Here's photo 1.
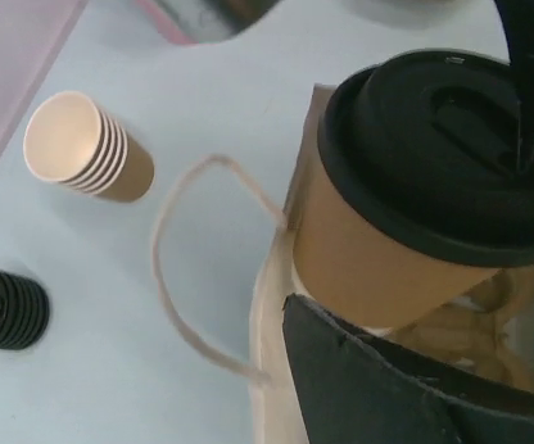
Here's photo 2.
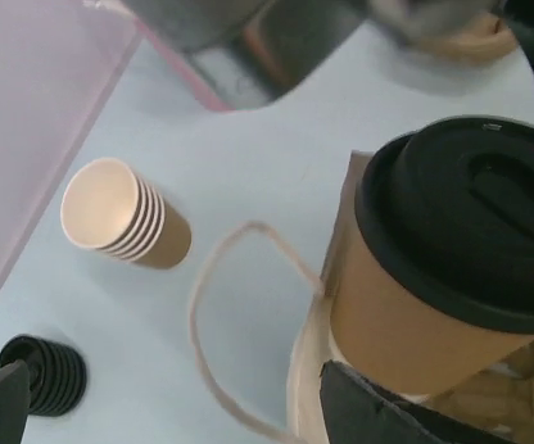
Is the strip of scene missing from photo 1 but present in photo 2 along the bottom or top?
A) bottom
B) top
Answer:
B) top
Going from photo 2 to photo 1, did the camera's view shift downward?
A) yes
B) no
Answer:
A) yes
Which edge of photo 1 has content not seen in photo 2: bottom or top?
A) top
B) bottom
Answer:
B) bottom
